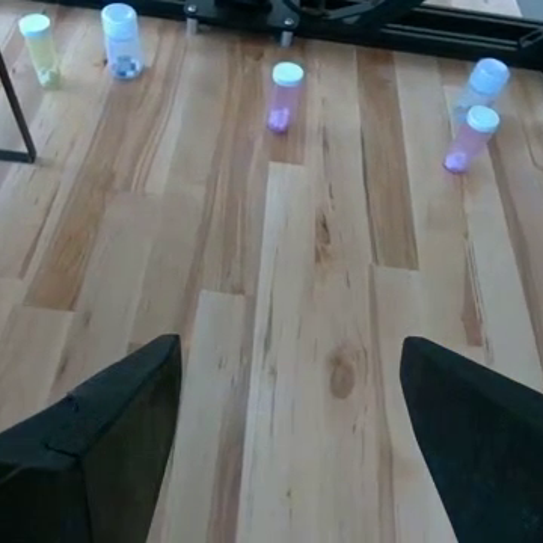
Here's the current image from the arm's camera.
> If the small pinkish bottle @ (480, 127) were pushed to the left in the image, would it end up nearer the photo's centre?
yes
> Suppose a tracker confused the two and placed the white cap @ (288, 73) at the small pinkish bottle @ (480, 127)'s location. In the image, is its error toward the left or right?
right
